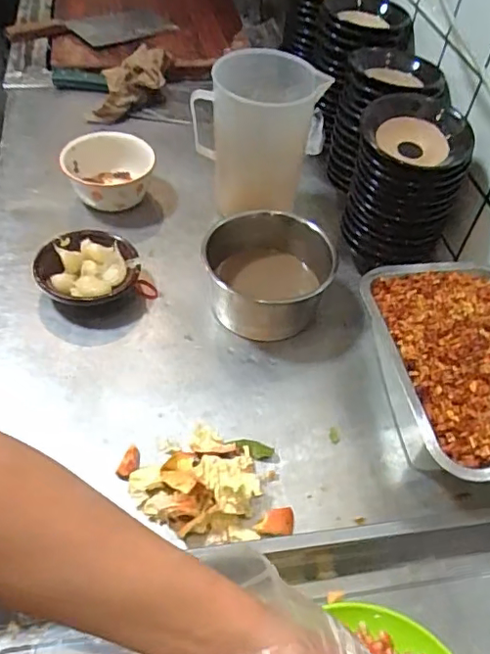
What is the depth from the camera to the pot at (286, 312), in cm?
67.7
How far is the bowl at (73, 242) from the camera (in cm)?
67.2
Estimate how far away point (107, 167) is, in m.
0.751
